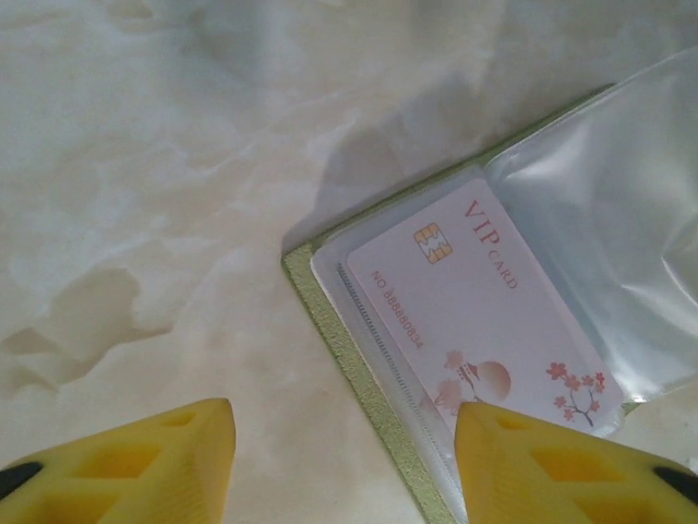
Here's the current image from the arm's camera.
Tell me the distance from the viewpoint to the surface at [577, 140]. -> Close to 165 millimetres.
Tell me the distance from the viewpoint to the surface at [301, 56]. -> Close to 157 millimetres.
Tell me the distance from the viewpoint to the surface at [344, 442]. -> Close to 132 millimetres.
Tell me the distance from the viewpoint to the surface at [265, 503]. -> Close to 125 millimetres.
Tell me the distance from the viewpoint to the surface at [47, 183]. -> Close to 133 millimetres.
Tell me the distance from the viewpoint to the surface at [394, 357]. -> Close to 129 millimetres.
